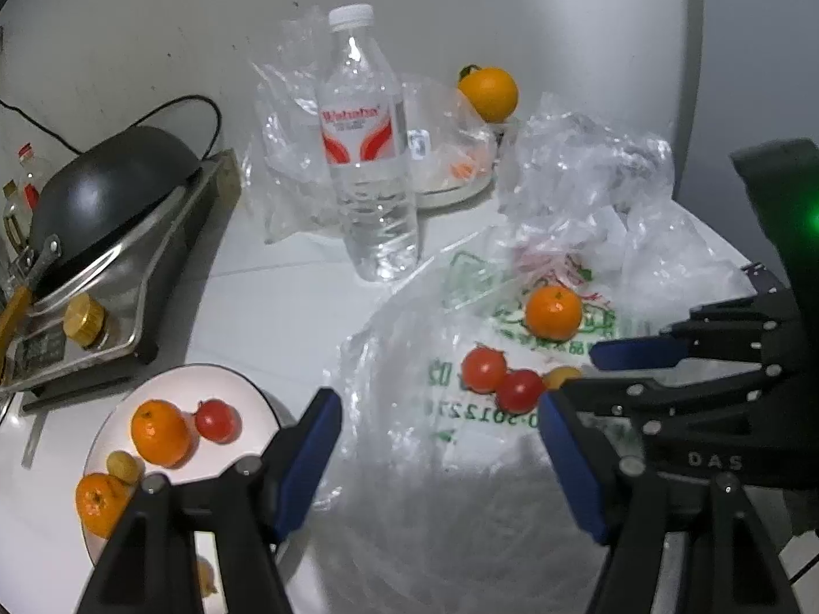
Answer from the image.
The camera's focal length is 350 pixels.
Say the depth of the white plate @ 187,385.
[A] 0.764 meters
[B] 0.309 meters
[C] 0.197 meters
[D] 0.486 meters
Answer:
[C]
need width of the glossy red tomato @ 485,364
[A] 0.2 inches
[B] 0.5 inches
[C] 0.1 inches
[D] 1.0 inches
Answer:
[D]
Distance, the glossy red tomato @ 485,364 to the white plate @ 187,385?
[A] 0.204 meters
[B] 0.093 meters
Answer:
[A]
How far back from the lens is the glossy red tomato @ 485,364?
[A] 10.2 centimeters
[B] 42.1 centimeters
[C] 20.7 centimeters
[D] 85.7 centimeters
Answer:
[C]
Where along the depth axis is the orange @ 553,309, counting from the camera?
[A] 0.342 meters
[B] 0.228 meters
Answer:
[B]
